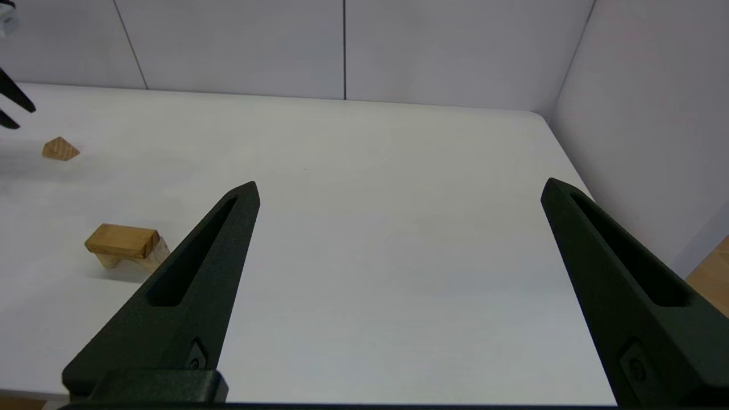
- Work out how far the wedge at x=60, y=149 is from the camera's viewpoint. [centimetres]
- 54.0 centimeters
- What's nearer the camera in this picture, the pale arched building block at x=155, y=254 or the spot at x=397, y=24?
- the pale arched building block at x=155, y=254
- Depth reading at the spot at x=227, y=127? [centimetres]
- 62.8 centimeters
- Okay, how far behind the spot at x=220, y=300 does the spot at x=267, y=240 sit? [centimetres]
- 33.0 centimeters
